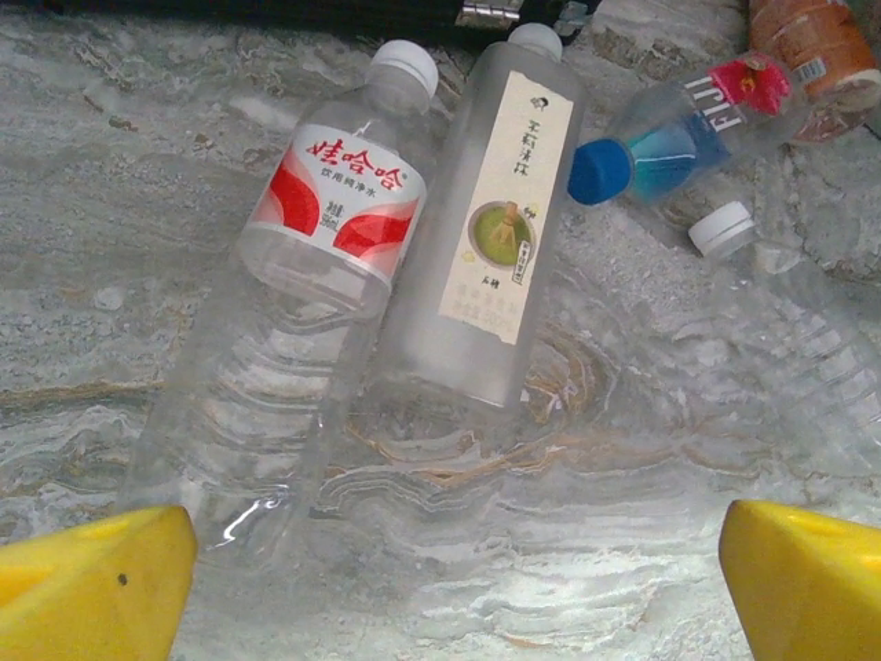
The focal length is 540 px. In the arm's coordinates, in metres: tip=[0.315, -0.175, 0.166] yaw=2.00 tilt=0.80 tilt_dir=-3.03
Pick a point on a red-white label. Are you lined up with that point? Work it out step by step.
Red-white label: pixel (340, 192)
Where the gripper would land, going straight down: (345, 515)
Error right in the picture: about -0.017 m
Error up in the picture: about 0.112 m
Picture right, in the arm's axes = (cos(yaw), sin(yaw)) = (cos(2.00), sin(2.00)) = (-0.416, 0.909)
Picture up, in the arm's axes = (-sin(yaw), cos(yaw)) = (-0.909, -0.416)
Move = error right * picture right + error up * picture up = -0.017 * (-0.416, 0.909) + 0.112 * (-0.909, -0.416) = (-0.095, -0.062) m
New position = tip + move = (0.315, -0.175) + (-0.095, -0.062) = (0.220, -0.237) m
Distance to move = sqrt((-0.095)^2 + (-0.062)^2) = 0.113 m
Lined up (within 0.02 m)? 0.113 >= 0.02, so no
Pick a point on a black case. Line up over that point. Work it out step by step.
Black case: pixel (435, 21)
Where the gripper would land, going straight down: (345, 515)
Error right in the picture: about 0.026 m
Error up in the picture: about 0.240 m
Picture right, in the arm's axes = (cos(yaw), sin(yaw)) = (cos(2.00), sin(2.00)) = (-0.416, 0.909)
Picture up, in the arm's axes = (-sin(yaw), cos(yaw)) = (-0.909, -0.416)
Move = error right * picture right + error up * picture up = 0.026 * (-0.416, 0.909) + 0.240 * (-0.909, -0.416) = (-0.229, -0.076) m
New position = tip + move = (0.315, -0.175) + (-0.229, -0.076) = (0.086, -0.251) m
Distance to move = sqrt((-0.229)^2 + (-0.076)^2) = 0.241 m
Lined up to begin with (within 0.02 m)? 0.241 >= 0.02, so no
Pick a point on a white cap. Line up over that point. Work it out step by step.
White cap: pixel (399, 54)
Where the gripper would land, going straight down: (345, 515)
Error right in the picture: about 0.005 m
Error up in the picture: about 0.196 m
Picture right, in the arm's axes = (cos(yaw), sin(yaw)) = (cos(2.00), sin(2.00)) = (-0.416, 0.909)
Picture up, in the arm's axes = (-sin(yaw), cos(yaw)) = (-0.909, -0.416)
Move = error right * picture right + error up * picture up = 0.005 * (-0.416, 0.909) + 0.196 * (-0.909, -0.416) = (-0.180, -0.077) m
New position = tip + move = (0.315, -0.175) + (-0.180, -0.077) = (0.135, -0.252) m
Distance to move = sqrt((-0.180)^2 + (-0.077)^2) = 0.196 m
Lined up to begin with (within 0.02 m)? 0.196 >= 0.02, so no
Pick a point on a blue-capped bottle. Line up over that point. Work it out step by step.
Blue-capped bottle: pixel (683, 130)
Where the gripper would land, going straight down: (345, 515)
Error right in the picture: about 0.152 m
Error up in the picture: about 0.186 m
Picture right, in the arm's axes = (cos(yaw), sin(yaw)) = (cos(2.00), sin(2.00)) = (-0.416, 0.909)
Picture up, in the arm's axes = (-sin(yaw), cos(yaw)) = (-0.909, -0.416)
Move = error right * picture right + error up * picture up = 0.152 * (-0.416, 0.909) + 0.186 * (-0.909, -0.416) = (-0.232, 0.061) m
New position = tip + move = (0.315, -0.175) + (-0.232, 0.061) = (0.083, -0.114) m
Distance to move = sqrt((-0.232)^2 + 0.061^2) = 0.240 m
Lined up to begin with (within 0.02 m)? 0.240 >= 0.02, so no
